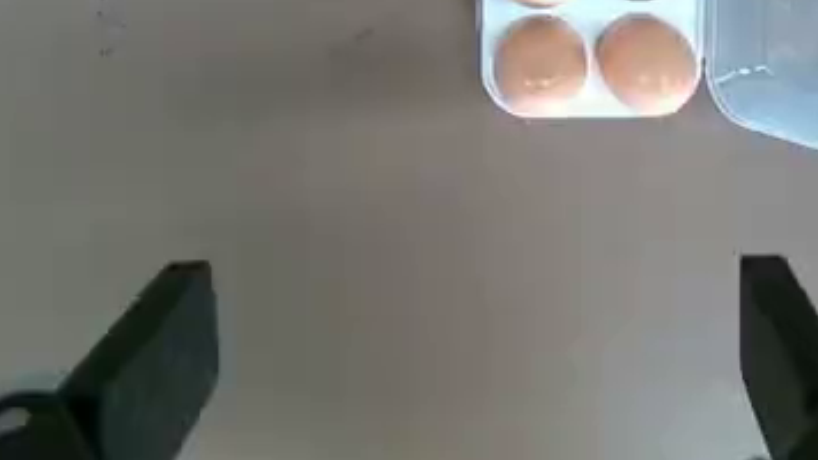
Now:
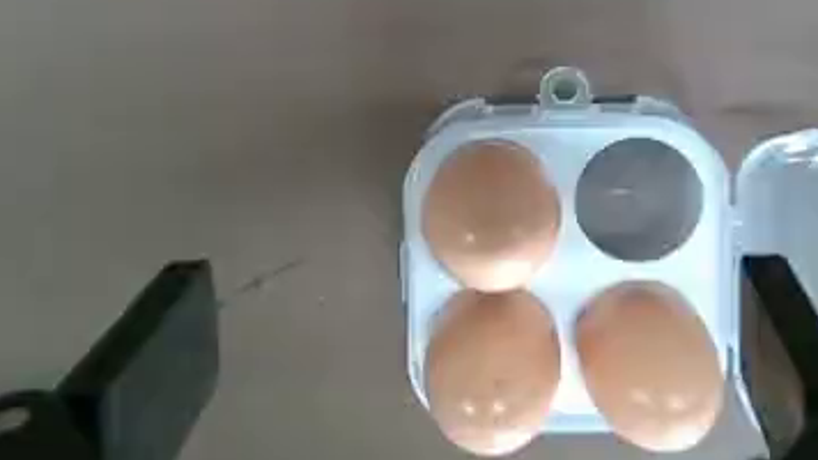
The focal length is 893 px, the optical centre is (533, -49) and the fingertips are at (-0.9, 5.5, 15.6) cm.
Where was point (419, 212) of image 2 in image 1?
out of view
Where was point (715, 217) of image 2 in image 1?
out of view
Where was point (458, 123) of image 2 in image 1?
out of view
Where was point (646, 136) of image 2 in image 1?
out of view
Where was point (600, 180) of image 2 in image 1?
out of view
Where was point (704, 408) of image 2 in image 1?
[686, 85]
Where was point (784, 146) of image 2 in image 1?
out of view
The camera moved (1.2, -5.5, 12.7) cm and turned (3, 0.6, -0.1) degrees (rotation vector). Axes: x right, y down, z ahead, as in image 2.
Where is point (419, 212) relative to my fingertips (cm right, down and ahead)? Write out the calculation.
Match in image 1: out of view, so can't triangulate
Depth by eye ≈ 27.8 cm
Right of the camera = (x − centre x) × depth ÷ focal length = (419 − 533) × 27.8 ÷ 893 = -3.5 cm
Down from the camera = (y − centre y) × depth ÷ focal length = (212 − (-49)) × 27.8 ÷ 893 = 8.1 cm
Offset = (right, down, depth) − fingertips = (-3.5, 8.1, 27.8) − (-0.9, 5.5, 15.6) = (-2.6, 2.6, 12.2) cm
Would closing now pinch that exact spot? no
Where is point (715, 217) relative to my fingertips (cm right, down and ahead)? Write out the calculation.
Match in image 1: out of view, so can't triangulate
Depth by eye ≈ 28.3 cm
Right of the camera = (x − centre x) × depth ÷ focal length = (715 − 533) × 28.3 ÷ 893 = 5.8 cm
Down from the camera = (y − centre y) × depth ÷ focal length = (217 − (-49)) × 28.3 ÷ 893 = 8.4 cm
Offset = (right, down, depth) − fingertips = (5.8, 8.4, 28.3) − (-0.9, 5.5, 15.6) = (6.7, 2.9, 12.7) cm
Would closing now pinch that exact spot? no
